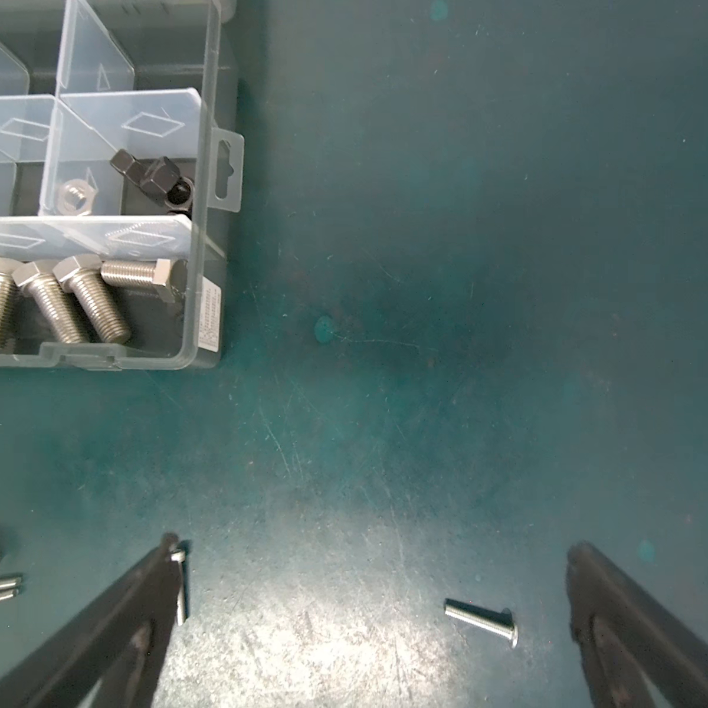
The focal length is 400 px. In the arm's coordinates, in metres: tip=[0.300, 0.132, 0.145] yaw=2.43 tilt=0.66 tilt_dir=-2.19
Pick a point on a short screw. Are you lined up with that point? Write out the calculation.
Short screw: pixel (481, 620)
Where the gripper would land if lowered vertically: (382, 484)
Error right in the picture ≈ 0.051 m
Error up in the picture ≈ -0.064 m
Picture right, in the arm's axes = (cos(yaw), sin(yaw)) = (cos(2.43), sin(2.43)) = (-0.757, 0.653)
Picture up, in the arm's axes = (-sin(yaw), cos(yaw)) = (-0.653, -0.757)
Move = error right * picture right + error up * picture up = 0.051 * (-0.757, 0.653) + (-0.064) * (-0.653, -0.757) = (0.003, 0.082) m
Target = tip + move = (0.300, 0.132) + (0.003, 0.082) = (0.303, 0.214) m
Length of the move = sqrt(0.003^2 + 0.082^2) = 0.082 m
Lined up (within 0.02 m)? 0.082 >= 0.02, so no
